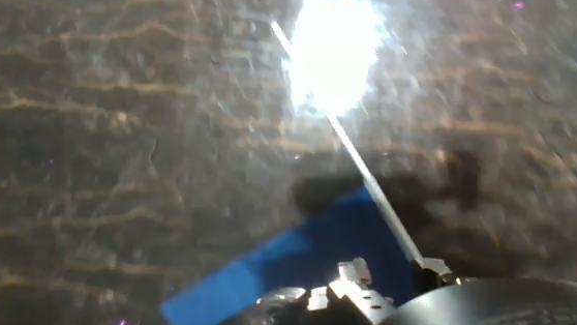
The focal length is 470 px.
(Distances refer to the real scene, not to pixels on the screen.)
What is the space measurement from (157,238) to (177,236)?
0.014 meters

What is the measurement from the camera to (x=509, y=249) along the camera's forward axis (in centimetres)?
31.2

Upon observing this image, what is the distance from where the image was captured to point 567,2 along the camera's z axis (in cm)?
30.7

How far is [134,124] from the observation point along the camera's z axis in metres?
0.328

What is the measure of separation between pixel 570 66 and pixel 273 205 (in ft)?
0.723

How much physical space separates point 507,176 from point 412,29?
118 mm

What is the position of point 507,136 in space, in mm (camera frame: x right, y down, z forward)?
(148, -18, 311)

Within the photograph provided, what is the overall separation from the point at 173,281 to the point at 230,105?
0.128 meters

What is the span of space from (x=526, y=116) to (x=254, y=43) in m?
0.190

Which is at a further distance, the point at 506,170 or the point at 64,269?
the point at 64,269

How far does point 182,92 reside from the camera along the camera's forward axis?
0.326 meters

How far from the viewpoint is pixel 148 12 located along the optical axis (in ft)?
1.071

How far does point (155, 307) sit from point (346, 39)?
226 mm

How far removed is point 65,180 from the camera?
332mm

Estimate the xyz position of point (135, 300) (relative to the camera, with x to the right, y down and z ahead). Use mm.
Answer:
(-105, 96, 329)

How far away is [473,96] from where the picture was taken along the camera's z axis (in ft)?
1.025

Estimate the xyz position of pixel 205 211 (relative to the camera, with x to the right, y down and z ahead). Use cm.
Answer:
(-5.7, 3.4, 32.6)

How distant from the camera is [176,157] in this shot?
1.072 feet

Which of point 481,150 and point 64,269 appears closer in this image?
point 481,150

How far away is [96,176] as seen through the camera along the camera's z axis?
13.02 inches
